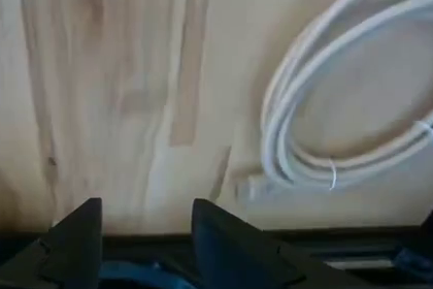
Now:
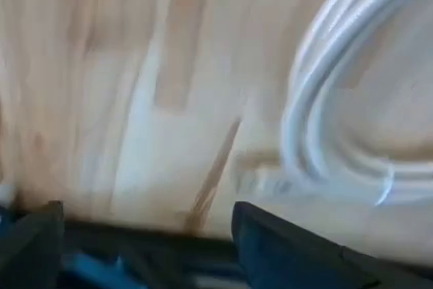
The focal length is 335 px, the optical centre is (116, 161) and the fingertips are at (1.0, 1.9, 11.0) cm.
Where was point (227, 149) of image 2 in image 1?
[223, 168]
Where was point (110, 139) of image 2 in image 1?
[140, 174]
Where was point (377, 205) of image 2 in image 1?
[331, 191]
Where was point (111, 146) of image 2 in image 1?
[141, 178]
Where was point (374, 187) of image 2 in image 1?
[326, 179]
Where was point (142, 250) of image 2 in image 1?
[173, 253]
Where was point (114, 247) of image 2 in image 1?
[150, 253]
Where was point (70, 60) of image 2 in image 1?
[109, 124]
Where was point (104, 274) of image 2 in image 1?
[143, 274]
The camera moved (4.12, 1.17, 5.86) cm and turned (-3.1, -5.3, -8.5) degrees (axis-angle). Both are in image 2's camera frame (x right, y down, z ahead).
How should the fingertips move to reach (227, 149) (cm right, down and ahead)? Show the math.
Same point in image 1: (223, 168)
Lens distortion: small
Corrected for the turn = (223, 168) rotated by (3.1, 5.3, 8.5) degrees = (257, 168)
Disparity in x = 257 - 227 = 30 px
Pixels from centre = 257 - 116 = 141 px
Depth = (focal length * move right - pixels from centre * move ahead) / disparity = (335 * 4.12 - 141 * 5.86) / 30 = (1380.2 - 826.26) / 30 = 553.94 / 30 = 18.5 cm
Right of the camera = (x - centre x) * depth / focal length = (227 - 116) * 18.5 / 335 = 6.1 cm
Down from the camera = (y - centre y) * depth / focal length = (149 - 161) * 18.5 / 335 = -0.7 cm
Offset = (right, down, depth) - fingertips = (6.1, -0.7, 18.5) - (1.0, 1.9, 11.0) = (5.1, -2.6, 7.5) cm
If I closed now, would that point be between the fingertips? no
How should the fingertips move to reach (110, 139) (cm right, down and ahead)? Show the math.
Same point in image 1: (140, 174)
Lens distortion: small
Corrected for the turn = (140, 174) rotated by (3.1, 5.3, 8.5) degrees = (170, 162)
Disparity in x = 170 - 110 = 60 px
Pixels from centre = 170 - 116 = 54 px
Depth = (focal length * move right - pixels from centre * move ahead) / disparity = (335 * 4.12 - 54 * 5.86) / 60 = (1380.2 - 316.44) / 60 = 1063.76 / 60 = 17.7 cm
Right of the camera = (x - centre x) * depth / focal length = (110 - 116) * 17.7 / 335 = -0.3 cm
Down from the camera = (y - centre y) * depth / focal length = (139 - 161) * 17.7 / 335 = -1.2 cm
Offset = (right, down, depth) - fingertips = (-0.3, -1.2, 17.7) - (1.0, 1.9, 11.0) = (-1.3, -3.1, 6.7) cm
If I closed now, would that point be between the fingertips? no
